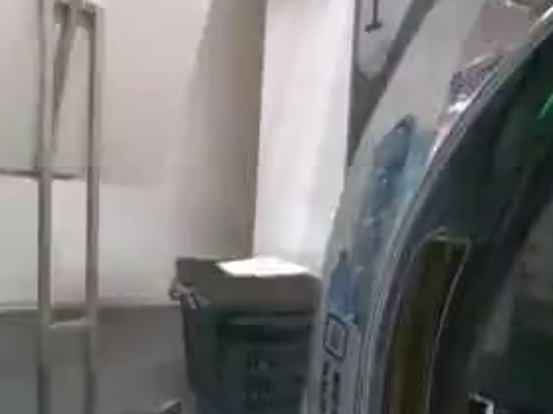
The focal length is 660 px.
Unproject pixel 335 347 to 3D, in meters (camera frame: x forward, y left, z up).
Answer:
(0.361, -0.033, -0.078)

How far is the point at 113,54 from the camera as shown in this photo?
142.9 centimetres

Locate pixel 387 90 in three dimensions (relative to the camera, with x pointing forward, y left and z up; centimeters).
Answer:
(34.5, -5.8, 6.0)

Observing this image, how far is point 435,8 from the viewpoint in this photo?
31.8 cm

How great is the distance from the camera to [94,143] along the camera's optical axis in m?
1.412

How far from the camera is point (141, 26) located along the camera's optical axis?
57.42 inches

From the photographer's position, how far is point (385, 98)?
345 millimetres

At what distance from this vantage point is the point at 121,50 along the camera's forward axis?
1436mm

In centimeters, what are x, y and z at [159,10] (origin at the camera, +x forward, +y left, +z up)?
(148.2, 25.5, 42.6)

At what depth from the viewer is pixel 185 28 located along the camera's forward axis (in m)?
1.536

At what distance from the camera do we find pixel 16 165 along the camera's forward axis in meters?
1.329

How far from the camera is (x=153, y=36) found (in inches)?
58.34
